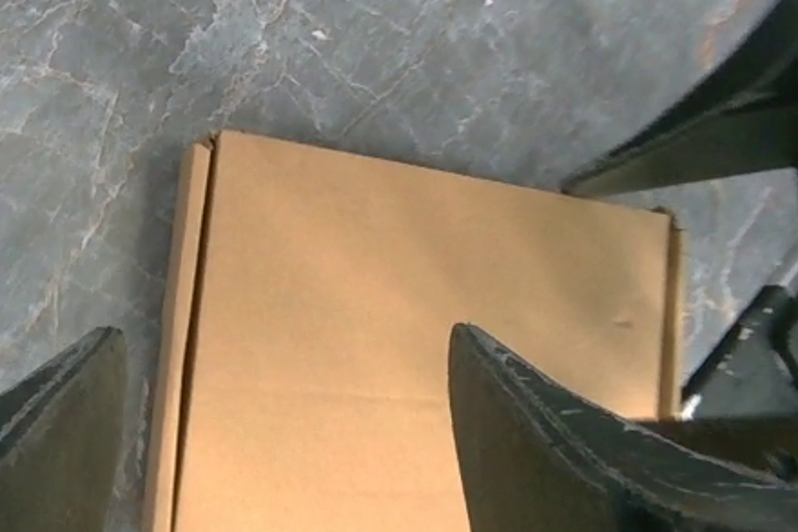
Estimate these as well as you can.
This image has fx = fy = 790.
The brown corrugated-cardboard box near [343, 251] — how far ahead of the fingertips along the approach axis? A rough figure will do. Answer: 8 cm
What side-to-side motion aligns the claw with the brown corrugated-cardboard box? A rough figure will do. Answer: right: 2 cm
